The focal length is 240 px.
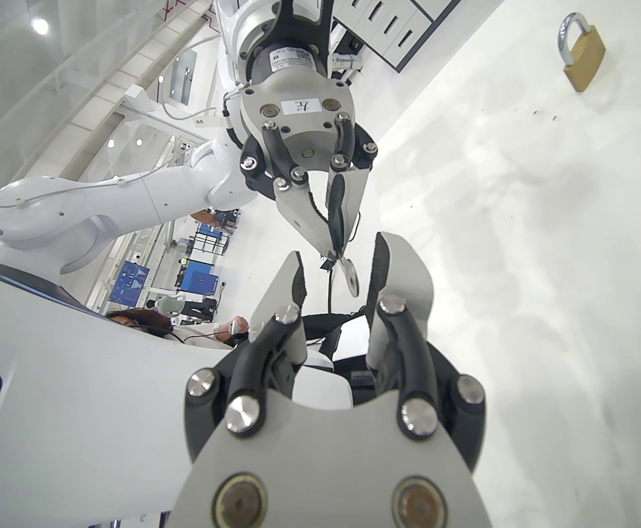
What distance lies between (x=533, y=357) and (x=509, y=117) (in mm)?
250

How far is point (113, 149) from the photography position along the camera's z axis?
425.2 cm

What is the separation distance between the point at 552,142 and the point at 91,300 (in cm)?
570.4

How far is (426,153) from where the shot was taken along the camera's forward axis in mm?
360

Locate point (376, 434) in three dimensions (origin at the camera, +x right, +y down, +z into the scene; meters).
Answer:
(0.012, 0.042, 0.054)

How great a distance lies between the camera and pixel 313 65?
15.7cm

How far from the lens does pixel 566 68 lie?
0.187 metres

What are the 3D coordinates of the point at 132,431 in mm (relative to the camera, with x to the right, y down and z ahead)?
(-220, 203, 244)

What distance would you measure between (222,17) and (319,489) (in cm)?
29.8

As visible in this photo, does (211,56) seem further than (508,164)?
Yes

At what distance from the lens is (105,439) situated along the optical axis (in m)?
0.225

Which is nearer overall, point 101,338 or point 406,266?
point 406,266

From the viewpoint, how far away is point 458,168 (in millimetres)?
301

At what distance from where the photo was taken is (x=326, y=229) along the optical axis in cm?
13.1

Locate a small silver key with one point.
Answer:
(351,276)

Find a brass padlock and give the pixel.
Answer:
(583, 55)

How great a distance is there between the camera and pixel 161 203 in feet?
1.212

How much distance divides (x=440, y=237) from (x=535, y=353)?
15.3cm

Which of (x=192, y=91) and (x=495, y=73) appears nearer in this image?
(x=495, y=73)
